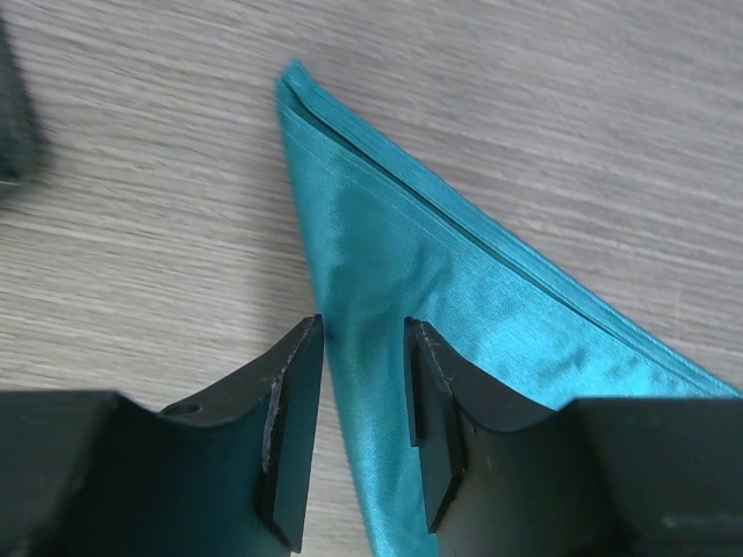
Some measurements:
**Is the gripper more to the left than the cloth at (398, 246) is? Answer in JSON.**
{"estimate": true}

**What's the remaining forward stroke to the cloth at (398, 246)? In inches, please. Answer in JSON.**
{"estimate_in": 1.1}

